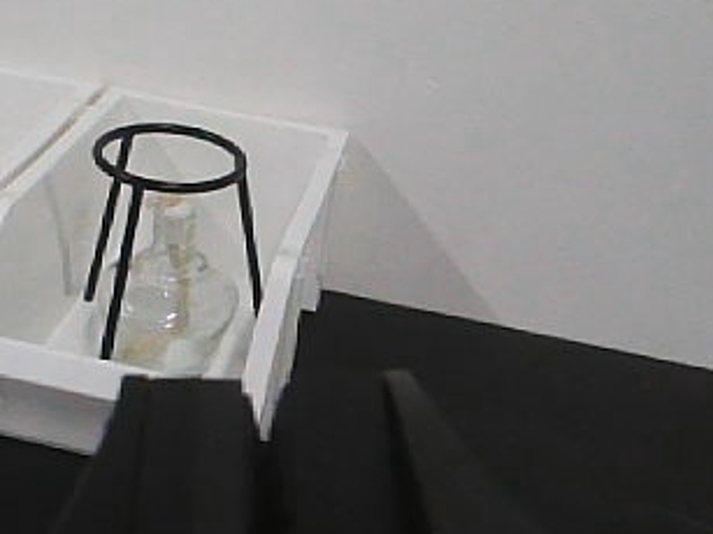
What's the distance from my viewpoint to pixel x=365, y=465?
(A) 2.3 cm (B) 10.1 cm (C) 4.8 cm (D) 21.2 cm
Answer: (B) 10.1 cm
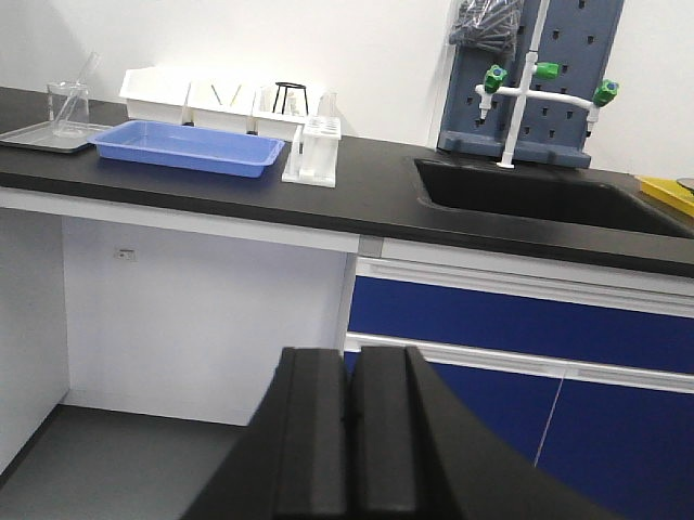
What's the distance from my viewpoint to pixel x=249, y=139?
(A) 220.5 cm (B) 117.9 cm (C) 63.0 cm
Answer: (B) 117.9 cm
